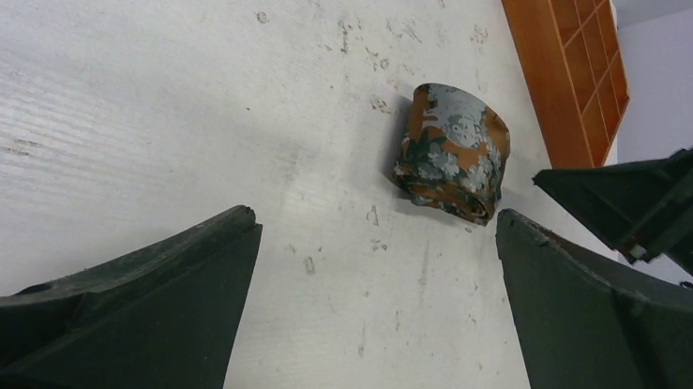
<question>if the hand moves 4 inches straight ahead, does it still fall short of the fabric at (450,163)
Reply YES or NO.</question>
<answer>NO</answer>
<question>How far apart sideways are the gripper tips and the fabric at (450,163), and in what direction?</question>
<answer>1.7 inches right</answer>
